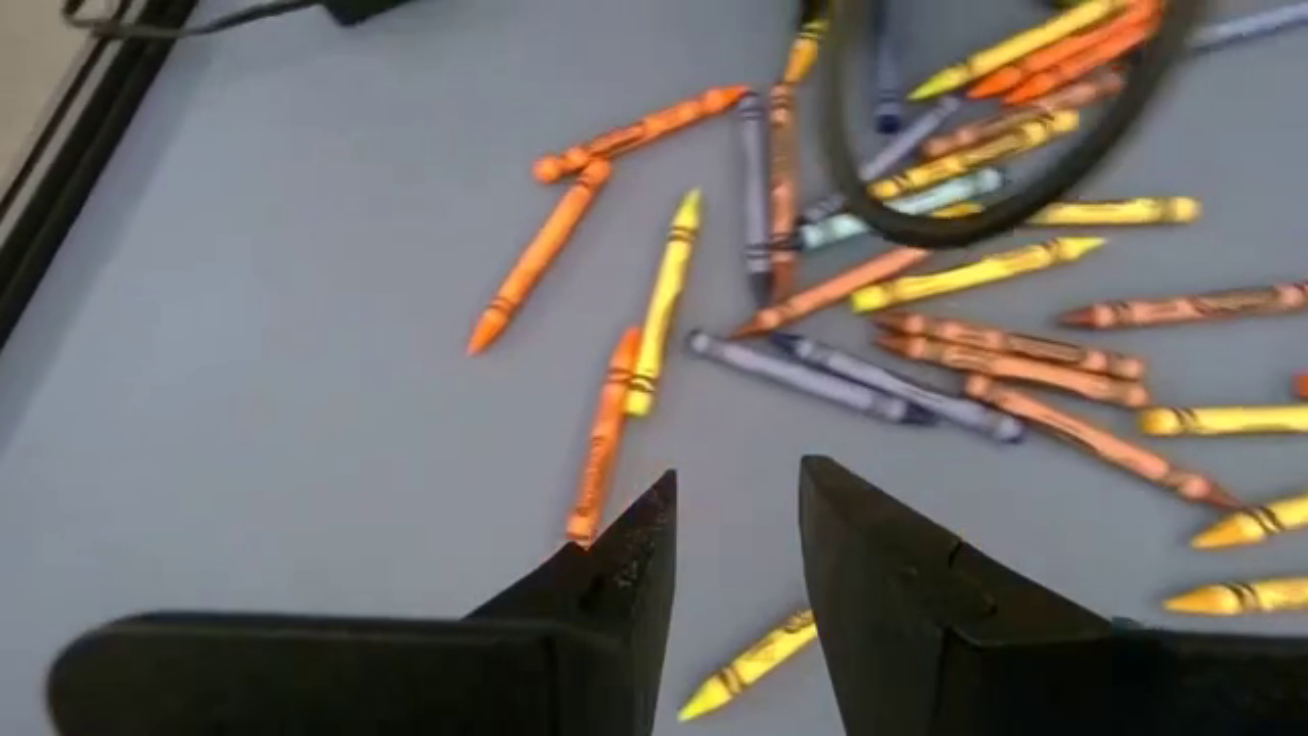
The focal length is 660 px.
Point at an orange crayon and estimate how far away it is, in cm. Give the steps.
Position in the image: (552, 238)
Opposite edges: (470, 354), (605, 161)
Size in pixels = sqrt((605 - 470)^2 + (354 - 161)^2) = 236 px
True size ≈ 9.3 cm
Distance from the camera = focal length * true size / size in pixels = 660 * 9.3 / 236 = 26.0 cm
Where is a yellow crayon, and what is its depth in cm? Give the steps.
Position in the image: (1037, 256)
Opposite edges: (852, 304), (1103, 240)
Size in pixels = sqrt((1103 - 852)^2 + (304 - 240)^2) = 259 px
True size ≈ 9.4 cm
Distance from the camera = focal length * true size / size in pixels = 660 * 9.4 / 259 = 24.0 cm
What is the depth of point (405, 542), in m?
0.240
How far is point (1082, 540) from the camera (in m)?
0.215
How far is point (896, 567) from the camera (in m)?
0.069
